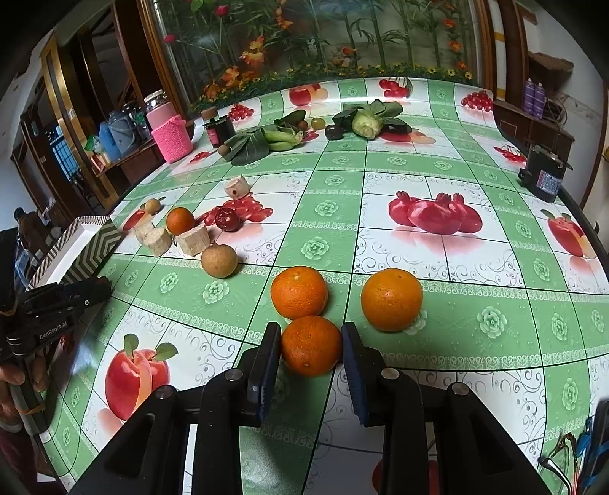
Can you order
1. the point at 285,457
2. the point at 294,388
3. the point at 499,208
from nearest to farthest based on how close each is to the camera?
the point at 285,457, the point at 294,388, the point at 499,208

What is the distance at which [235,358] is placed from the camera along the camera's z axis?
129 mm

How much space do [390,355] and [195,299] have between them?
14.3 cm

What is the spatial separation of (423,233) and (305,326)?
121mm

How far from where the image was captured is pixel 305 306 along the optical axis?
12.4cm

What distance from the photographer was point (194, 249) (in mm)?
195

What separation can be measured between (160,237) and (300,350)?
19.2 cm

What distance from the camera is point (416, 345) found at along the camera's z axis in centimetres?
11.5

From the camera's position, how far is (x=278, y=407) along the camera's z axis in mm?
106

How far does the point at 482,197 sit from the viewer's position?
18.1 cm

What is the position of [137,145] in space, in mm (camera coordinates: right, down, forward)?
(-1156, -861, 1122)

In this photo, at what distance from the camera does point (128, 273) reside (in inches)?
8.28

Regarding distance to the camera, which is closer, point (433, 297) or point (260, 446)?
point (260, 446)

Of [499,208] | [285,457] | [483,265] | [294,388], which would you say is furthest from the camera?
[499,208]

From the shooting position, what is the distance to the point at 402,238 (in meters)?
0.166

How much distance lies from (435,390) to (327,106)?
531 mm

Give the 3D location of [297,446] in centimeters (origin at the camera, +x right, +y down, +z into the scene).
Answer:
(-0.4, 8.5, 9.1)

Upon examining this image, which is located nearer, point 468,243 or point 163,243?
point 468,243

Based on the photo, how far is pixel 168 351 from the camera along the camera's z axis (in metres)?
0.138

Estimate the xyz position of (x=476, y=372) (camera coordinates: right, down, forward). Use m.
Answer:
(0.093, 0.055, 0.095)

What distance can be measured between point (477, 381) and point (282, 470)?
0.364 ft

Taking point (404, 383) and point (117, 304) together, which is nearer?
point (404, 383)

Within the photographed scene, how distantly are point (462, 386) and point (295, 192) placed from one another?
21.7 cm
